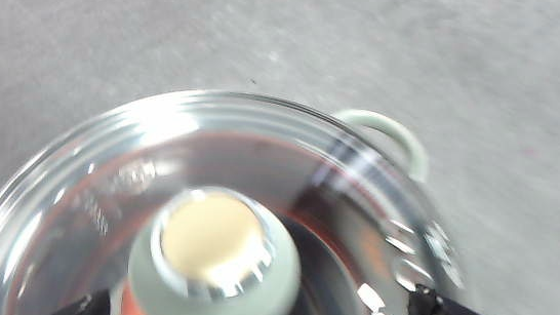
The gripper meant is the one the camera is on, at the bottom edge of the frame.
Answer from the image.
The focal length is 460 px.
the lid L/R of the fingertips: right
the lid forward distance from tips along the gripper's axis: 13.7 cm
